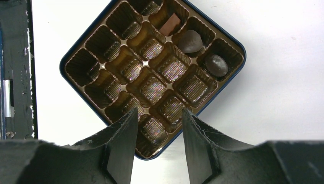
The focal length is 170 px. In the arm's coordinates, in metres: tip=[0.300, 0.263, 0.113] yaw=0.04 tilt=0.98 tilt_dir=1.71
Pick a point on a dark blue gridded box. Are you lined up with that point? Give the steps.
Dark blue gridded box: pixel (152, 86)
Where the gripper would land if it went straight down: (169, 109)
Error right in the image ≈ -0.025 m
Error up in the image ≈ 0.035 m
Image right, in the arm's axes = (cos(yaw), sin(yaw)) = (cos(0.04), sin(0.04)) = (0.999, 0.040)
Image up, in the arm's axes = (-sin(yaw), cos(yaw)) = (-0.040, 0.999)
Move = error right * image right + error up * image up = -0.025 * (0.999, 0.040) + 0.035 * (-0.040, 0.999) = (-0.026, 0.034) m
New position = tip + move = (0.300, 0.263) + (-0.026, 0.034) = (0.274, 0.297) m
Distance to move = sqrt((-0.026)^2 + 0.034^2) = 0.043 m
Lined up (within 0.02 m)? 0.043 >= 0.02, so no
